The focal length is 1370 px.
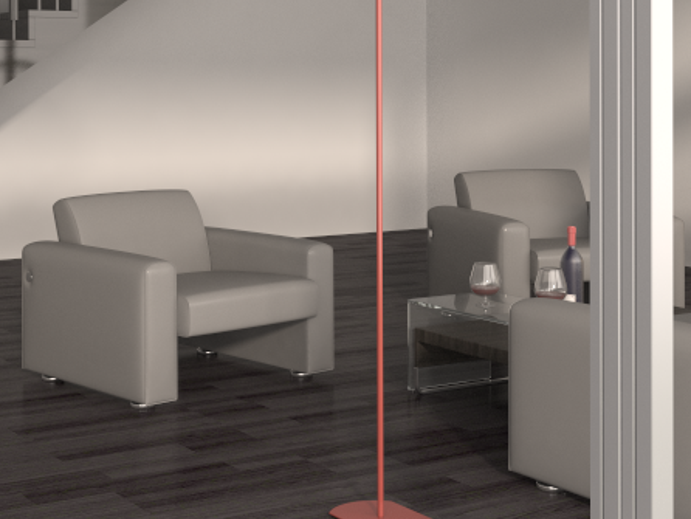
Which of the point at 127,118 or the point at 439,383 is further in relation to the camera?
the point at 127,118

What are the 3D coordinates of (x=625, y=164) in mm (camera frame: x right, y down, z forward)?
(516, -178, 2601)

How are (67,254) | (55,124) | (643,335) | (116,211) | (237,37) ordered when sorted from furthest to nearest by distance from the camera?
(237,37)
(55,124)
(116,211)
(67,254)
(643,335)

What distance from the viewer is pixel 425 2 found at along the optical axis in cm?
1069

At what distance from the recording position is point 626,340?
104 inches

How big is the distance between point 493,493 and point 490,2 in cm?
656

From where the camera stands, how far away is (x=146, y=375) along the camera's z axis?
16.0ft

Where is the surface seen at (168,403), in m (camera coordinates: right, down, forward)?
(-0.65, 0.52, 5.08)

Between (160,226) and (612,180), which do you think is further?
(160,226)

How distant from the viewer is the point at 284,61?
32.8 ft

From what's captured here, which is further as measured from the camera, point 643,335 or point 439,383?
point 439,383

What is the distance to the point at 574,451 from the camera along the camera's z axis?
3.95 m

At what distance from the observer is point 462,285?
6636 millimetres

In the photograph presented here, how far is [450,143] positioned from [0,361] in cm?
552

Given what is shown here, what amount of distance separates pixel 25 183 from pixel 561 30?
381 cm

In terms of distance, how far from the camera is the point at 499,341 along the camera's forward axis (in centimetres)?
501

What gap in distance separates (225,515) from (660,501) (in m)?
1.51

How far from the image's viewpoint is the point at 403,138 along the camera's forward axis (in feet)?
35.1

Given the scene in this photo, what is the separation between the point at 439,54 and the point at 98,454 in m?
6.78

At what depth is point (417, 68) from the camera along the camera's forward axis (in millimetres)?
10711

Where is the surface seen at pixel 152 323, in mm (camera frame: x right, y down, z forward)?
(-682, 225, 4873)

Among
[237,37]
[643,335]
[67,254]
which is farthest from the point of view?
[237,37]

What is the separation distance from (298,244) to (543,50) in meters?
4.75
